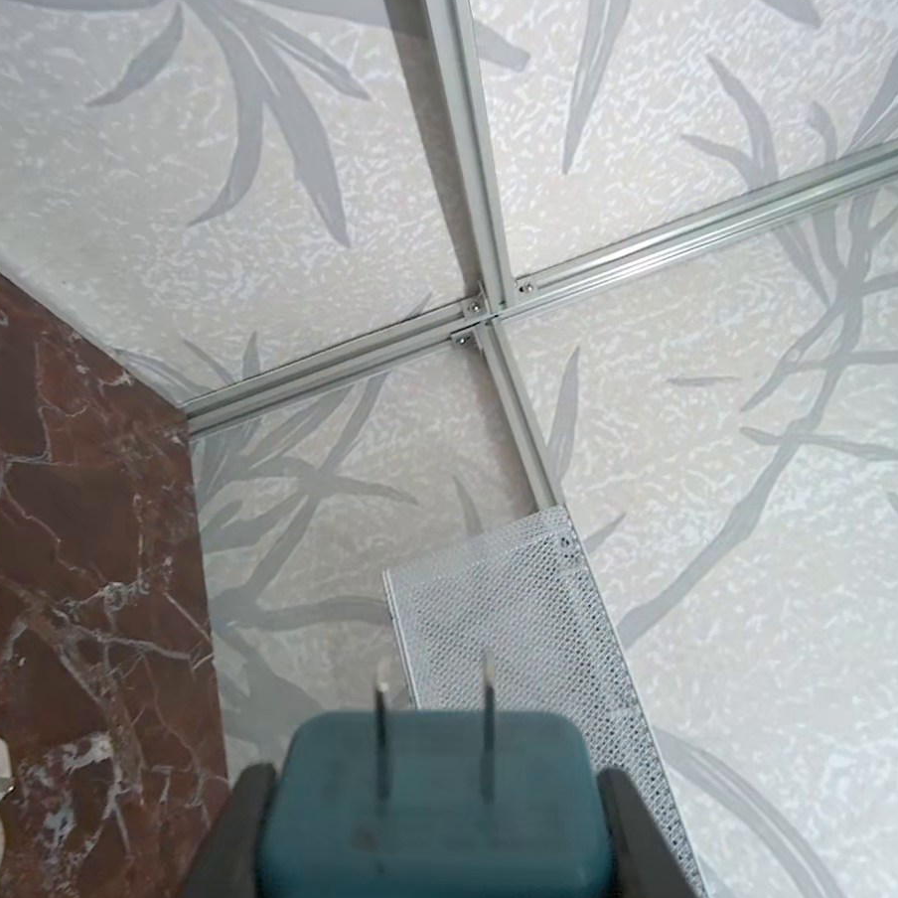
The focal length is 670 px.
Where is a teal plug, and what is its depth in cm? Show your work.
Pixel: (433, 850)
Edge pixels: (258, 860), (612, 860)
Size in the image = 612 - 258 = 354 px
Physical size ≈ 4.0 cm
Distance = focal length * physical size / size in the image = 670 * 4.0 / 354 = 7.6 cm
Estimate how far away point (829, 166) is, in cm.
77.3
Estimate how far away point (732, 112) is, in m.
0.660
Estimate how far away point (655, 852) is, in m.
0.076
